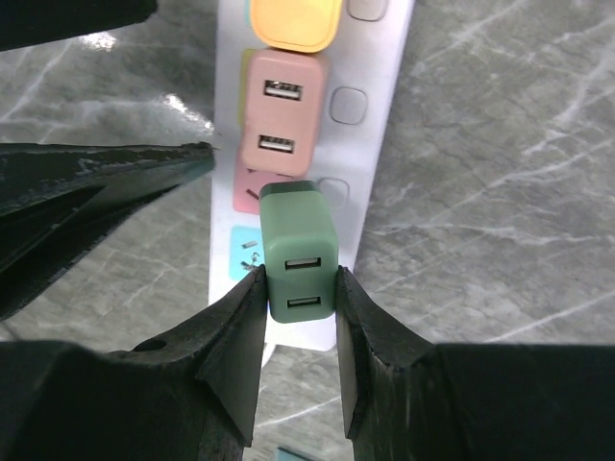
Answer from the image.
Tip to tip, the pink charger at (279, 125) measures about 1.5 inches.
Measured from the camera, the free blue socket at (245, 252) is 7.9 inches away.
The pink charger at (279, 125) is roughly 1.0 inches across.
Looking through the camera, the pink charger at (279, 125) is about 5.0 inches away.
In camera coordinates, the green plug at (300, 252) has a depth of 5.0 inches.
